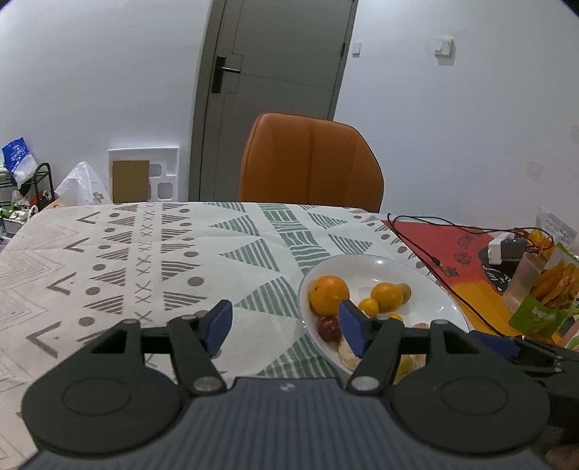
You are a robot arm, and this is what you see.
What's the distance from my viewpoint to the point at (x=75, y=278) (centimetres)? A rough figure will do.
25

The point at (x=139, y=170) is how far from the camera (centimetres)? A rough figure will do.
141

So how far is the point at (x=219, y=21) from the point at (x=281, y=450) (centimetres)? A rough figure will do.
173

Looking from the camera, how much further away is the point at (x=219, y=21) than the point at (x=244, y=298) (centimetres)? A rough figure will do.
83

